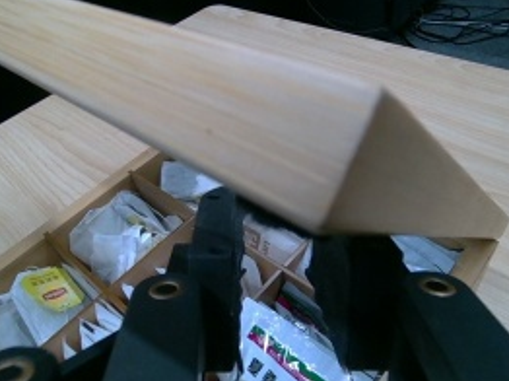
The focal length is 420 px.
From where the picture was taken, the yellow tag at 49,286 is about 9.9 in away.
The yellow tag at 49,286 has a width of 0.9 in.
